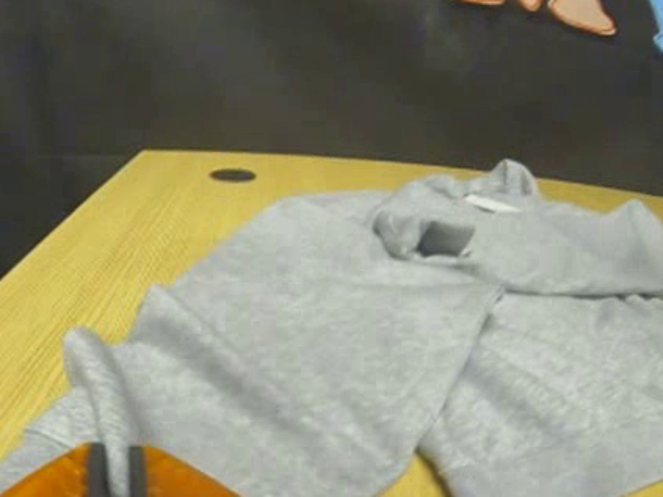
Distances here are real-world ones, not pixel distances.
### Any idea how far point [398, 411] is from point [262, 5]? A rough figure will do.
about 629mm

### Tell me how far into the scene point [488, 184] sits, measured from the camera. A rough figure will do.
about 617mm

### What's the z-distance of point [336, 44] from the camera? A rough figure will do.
about 684mm

